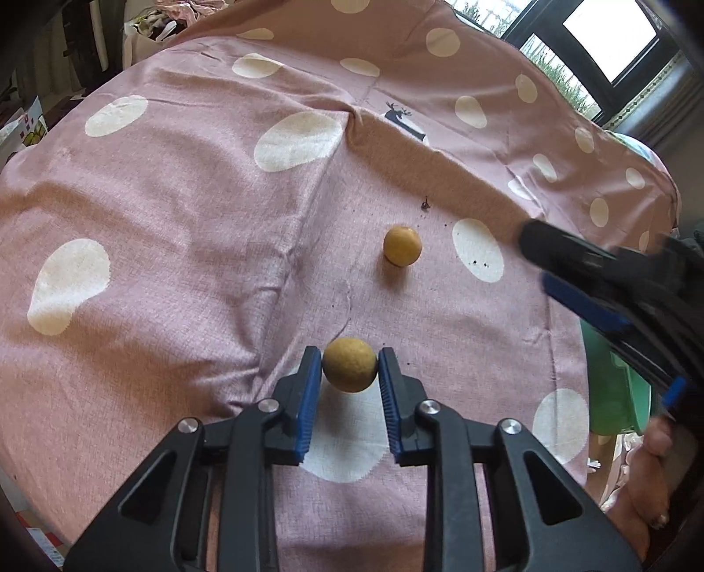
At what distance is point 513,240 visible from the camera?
0.259 m

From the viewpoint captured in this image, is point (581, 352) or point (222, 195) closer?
point (222, 195)

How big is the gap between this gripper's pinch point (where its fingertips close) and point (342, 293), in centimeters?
4.4

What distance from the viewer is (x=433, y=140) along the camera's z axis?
0.294 meters

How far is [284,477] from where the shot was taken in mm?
94

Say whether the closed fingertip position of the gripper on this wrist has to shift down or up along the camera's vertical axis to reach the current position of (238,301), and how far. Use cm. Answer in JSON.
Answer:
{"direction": "up", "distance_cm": 2.9}

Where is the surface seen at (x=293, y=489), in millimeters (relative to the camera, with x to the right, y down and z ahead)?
(-25, 86, 90)

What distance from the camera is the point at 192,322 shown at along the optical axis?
100 mm

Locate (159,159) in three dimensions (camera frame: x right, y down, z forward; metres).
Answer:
(-0.143, -0.094, 0.144)

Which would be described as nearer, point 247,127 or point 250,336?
point 250,336

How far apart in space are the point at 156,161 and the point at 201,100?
3.69 inches

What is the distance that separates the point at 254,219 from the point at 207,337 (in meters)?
0.071

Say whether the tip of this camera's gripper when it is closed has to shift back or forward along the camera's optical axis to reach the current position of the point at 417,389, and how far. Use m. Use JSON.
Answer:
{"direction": "back", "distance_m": 0.038}

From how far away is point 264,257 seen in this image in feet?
0.390

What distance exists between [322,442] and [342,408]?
21 mm

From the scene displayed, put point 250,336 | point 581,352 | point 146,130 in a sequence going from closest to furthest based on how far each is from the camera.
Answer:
point 250,336 → point 146,130 → point 581,352

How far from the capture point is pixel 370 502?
0.097 m

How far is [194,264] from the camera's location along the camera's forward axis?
12.7cm

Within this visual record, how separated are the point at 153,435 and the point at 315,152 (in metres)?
0.188

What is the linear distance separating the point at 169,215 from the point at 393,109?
0.971ft

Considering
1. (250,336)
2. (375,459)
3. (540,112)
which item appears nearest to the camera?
(250,336)

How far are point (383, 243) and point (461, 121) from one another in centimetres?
32.3

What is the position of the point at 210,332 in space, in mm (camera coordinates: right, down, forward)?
(-58, 18, 98)

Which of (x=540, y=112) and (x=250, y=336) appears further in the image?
(x=540, y=112)

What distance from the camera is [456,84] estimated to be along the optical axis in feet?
1.167

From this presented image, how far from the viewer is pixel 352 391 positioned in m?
0.118

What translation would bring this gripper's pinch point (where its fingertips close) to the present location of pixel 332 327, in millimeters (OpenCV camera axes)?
(-11, -13, 18)
